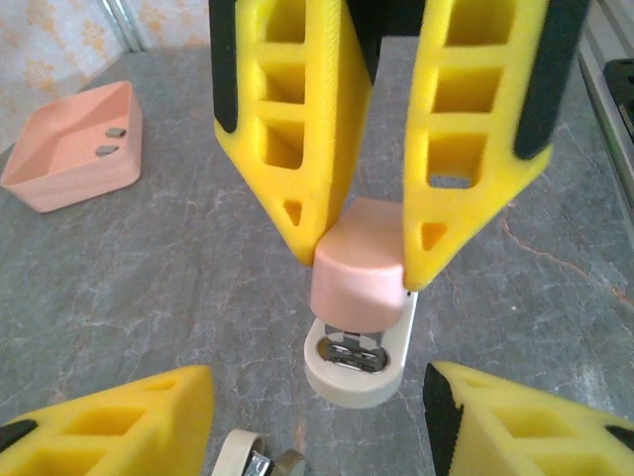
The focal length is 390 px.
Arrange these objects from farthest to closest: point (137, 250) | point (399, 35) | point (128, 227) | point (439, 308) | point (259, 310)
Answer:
1. point (128, 227)
2. point (137, 250)
3. point (259, 310)
4. point (439, 308)
5. point (399, 35)

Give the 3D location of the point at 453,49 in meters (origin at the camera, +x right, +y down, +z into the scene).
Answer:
(0.025, -0.033, 0.068)

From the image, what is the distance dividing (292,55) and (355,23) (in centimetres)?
2.7

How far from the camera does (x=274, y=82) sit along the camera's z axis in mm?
85

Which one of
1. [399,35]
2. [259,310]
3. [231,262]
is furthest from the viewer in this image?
[231,262]

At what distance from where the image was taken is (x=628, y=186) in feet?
0.972

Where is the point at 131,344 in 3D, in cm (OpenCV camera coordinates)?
(-13.2, 7.7, 28.3)

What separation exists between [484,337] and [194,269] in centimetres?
22.2

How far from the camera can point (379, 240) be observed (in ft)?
0.290

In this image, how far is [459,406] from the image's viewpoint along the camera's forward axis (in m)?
0.070

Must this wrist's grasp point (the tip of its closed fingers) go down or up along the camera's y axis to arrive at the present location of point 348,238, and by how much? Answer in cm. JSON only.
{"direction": "up", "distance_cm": 3.5}

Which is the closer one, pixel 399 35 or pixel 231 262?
pixel 399 35

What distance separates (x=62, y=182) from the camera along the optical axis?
39.0 centimetres

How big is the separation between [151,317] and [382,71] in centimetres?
39.2

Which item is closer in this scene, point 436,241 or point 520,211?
point 436,241

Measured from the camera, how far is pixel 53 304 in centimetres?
32.2

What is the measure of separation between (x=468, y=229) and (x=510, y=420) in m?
0.036

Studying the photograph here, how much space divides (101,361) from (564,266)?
33.0 centimetres

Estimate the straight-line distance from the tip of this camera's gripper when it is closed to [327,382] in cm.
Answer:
0.8

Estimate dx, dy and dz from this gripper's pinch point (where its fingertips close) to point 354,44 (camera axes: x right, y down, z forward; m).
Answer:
(0.009, -0.082, 0.001)

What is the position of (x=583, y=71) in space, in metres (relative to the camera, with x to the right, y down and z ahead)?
(0.292, -0.179, 0.414)

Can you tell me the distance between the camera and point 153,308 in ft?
0.988

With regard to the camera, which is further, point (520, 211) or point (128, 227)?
point (128, 227)

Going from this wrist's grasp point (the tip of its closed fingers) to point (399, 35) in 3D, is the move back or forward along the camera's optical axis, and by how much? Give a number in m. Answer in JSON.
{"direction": "forward", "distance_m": 0.030}

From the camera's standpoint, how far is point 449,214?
0.075 metres

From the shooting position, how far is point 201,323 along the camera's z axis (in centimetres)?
28.4

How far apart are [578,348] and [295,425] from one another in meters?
0.171
